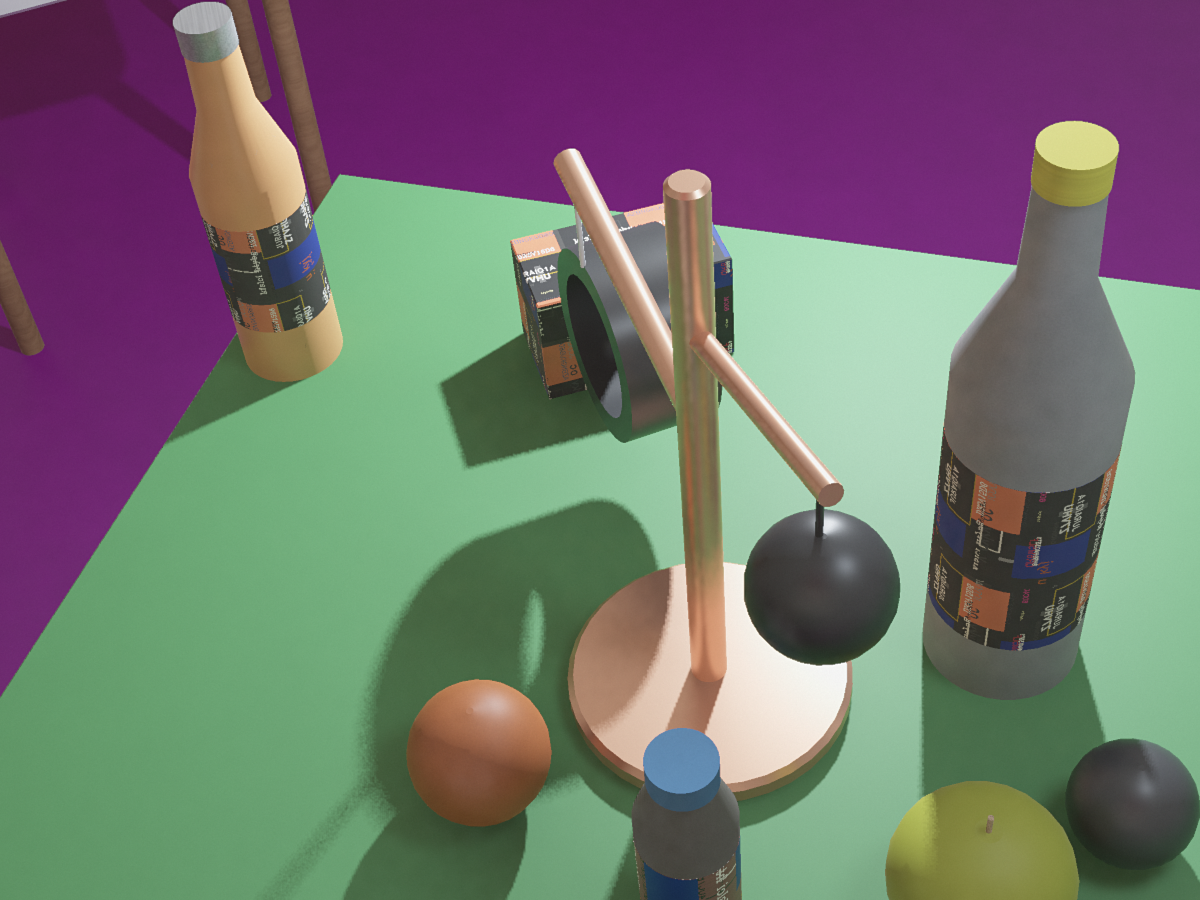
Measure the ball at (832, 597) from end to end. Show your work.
True size: about 5.5 cm
Opposite edges: (766, 531), (877, 642)
Size in pixels = sqrt((877 - 766)^2 + (642 - 531)^2) = 157 px
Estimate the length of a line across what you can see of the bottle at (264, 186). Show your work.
True size: about 5.8 cm
Opposite edges: (199, 206), (301, 175)
Size in pixels = sqrt((301 - 199)^2 + (206 - 175)^2) = 107 px
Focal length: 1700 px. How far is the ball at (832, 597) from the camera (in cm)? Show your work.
Distance = focal length * true size / size in pixels = 1700 * 5.5 / 157 = 59.6 cm
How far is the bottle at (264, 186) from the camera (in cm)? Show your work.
Distance = focal length * true size / size in pixels = 1700 * 5.8 / 107 = 92.1 cm
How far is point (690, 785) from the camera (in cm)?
65.2
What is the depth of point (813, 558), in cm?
59.3
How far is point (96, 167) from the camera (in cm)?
227.9
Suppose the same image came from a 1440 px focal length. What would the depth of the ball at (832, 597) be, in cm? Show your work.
Distance = focal length * true size / size in pixels = 1440 * 5.5 / 157 = 50.4 cm
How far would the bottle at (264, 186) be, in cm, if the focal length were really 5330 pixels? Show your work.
Distance = focal length * true size / size in pixels = 5330 * 5.8 / 107 = 288.9 cm
